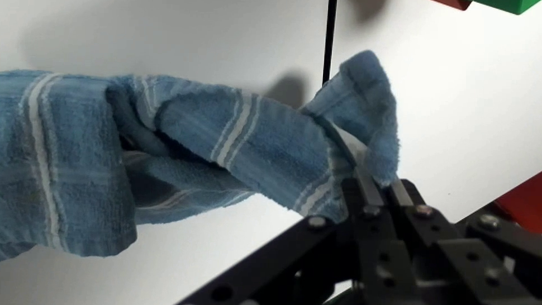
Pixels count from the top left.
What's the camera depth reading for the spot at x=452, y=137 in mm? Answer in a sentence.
It's 607 millimetres away.
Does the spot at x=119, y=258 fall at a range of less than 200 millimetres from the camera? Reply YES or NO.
NO.
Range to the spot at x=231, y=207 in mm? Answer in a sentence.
Its depth is about 439 millimetres.
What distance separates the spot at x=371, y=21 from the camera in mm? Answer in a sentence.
The depth is 389 millimetres.
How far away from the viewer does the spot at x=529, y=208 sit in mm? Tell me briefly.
Roughly 1263 millimetres from the viewpoint.
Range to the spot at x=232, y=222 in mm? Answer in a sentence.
I'd say 453 millimetres.
